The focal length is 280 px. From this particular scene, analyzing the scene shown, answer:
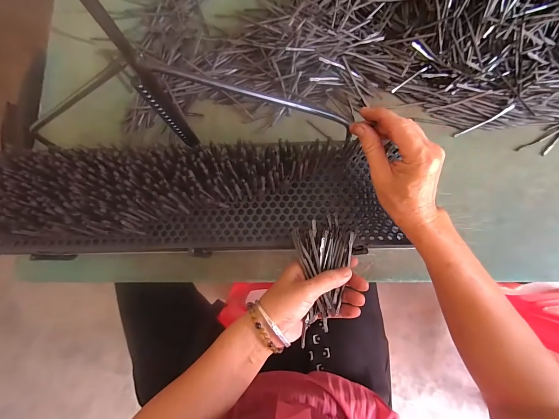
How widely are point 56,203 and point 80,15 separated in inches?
15.59

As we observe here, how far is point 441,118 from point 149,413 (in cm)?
56.1

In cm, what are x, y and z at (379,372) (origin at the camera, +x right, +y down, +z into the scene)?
(15.5, 25.3, 43.5)

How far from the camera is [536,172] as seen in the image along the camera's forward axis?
1.451 ft

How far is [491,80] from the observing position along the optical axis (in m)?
0.454

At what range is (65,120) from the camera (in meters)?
0.465

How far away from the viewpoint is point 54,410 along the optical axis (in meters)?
0.974

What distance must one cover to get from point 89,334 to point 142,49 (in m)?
1.024

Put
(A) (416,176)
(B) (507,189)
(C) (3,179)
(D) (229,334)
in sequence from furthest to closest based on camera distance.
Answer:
1. (B) (507,189)
2. (C) (3,179)
3. (D) (229,334)
4. (A) (416,176)

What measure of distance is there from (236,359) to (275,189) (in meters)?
0.201

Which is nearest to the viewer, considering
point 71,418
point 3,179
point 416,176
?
point 416,176

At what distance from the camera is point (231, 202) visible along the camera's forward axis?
1.202 feet

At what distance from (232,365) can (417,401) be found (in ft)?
3.212

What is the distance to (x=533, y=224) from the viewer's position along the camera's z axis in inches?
16.88

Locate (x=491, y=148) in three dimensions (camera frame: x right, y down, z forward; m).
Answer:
(0.335, -0.097, 0.443)

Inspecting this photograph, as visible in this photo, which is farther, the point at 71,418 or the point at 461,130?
the point at 71,418

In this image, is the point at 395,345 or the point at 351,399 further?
the point at 395,345

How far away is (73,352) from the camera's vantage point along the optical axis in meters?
1.021

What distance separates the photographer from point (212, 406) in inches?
11.19

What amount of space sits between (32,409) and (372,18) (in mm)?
1516

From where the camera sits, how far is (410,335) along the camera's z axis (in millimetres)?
987

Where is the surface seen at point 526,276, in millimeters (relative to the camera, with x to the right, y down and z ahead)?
(372, 100, 423)
